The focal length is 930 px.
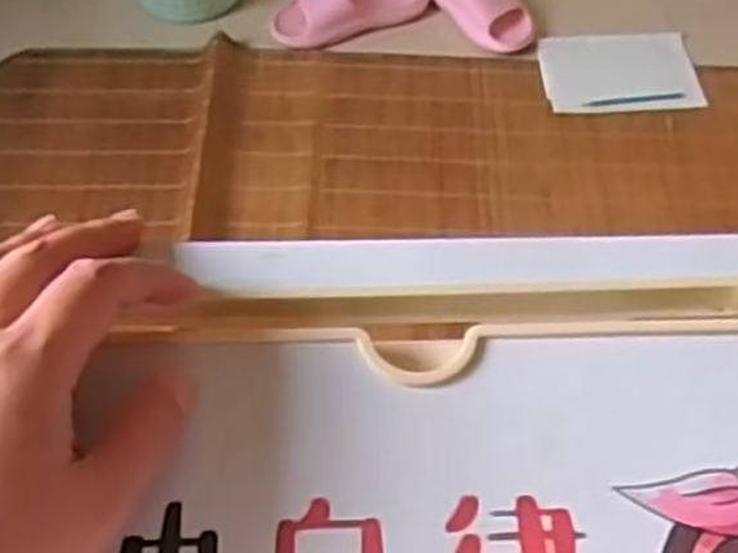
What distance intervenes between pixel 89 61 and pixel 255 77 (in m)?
0.278

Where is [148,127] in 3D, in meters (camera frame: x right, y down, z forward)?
(-0.347, -0.235, 1.475)

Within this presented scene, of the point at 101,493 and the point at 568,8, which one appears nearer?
the point at 101,493

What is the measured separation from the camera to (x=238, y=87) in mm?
1548

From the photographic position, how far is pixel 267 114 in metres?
1.534

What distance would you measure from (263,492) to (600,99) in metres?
1.377

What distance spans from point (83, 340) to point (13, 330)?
0.068 feet

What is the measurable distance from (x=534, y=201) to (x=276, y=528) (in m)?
1.176

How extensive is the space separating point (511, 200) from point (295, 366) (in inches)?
44.65

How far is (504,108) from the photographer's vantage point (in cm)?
155.7

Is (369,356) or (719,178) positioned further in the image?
(719,178)

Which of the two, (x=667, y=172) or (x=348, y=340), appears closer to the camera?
(x=348, y=340)

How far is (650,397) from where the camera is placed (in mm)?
329

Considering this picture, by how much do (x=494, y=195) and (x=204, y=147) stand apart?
45.6 cm

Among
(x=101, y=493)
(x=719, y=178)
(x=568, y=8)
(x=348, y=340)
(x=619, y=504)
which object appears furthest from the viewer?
(x=568, y=8)

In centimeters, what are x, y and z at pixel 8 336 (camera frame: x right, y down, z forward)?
(-10.7, 1.8, 28.1)

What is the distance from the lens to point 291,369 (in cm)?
33.2

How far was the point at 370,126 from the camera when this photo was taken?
1.532 meters

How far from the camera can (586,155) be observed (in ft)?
4.875

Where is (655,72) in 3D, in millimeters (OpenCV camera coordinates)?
(497, -355, 1593)

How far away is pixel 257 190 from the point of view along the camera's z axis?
56.62 inches

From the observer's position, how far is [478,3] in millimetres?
1638

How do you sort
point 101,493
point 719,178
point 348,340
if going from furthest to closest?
point 719,178 → point 348,340 → point 101,493
